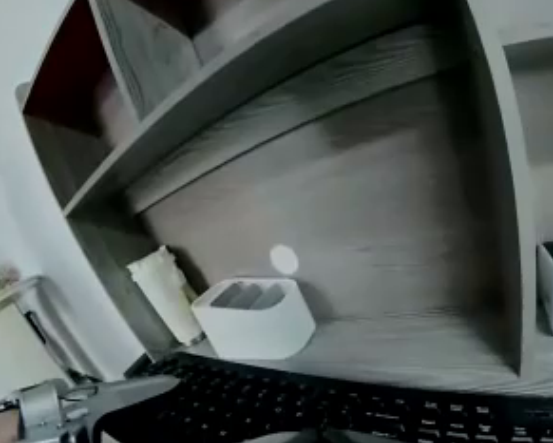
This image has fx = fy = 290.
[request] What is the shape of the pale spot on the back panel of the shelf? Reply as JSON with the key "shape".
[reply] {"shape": "roughly round"}
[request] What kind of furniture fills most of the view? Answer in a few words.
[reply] A grey wood-grain shelving unit
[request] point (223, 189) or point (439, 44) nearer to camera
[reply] Point (439, 44)
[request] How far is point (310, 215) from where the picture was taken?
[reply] 39 centimetres
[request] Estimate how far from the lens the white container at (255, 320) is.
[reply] 38 centimetres
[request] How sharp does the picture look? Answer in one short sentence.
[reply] The picture is somewhat soft and blurry, with little fine detail.
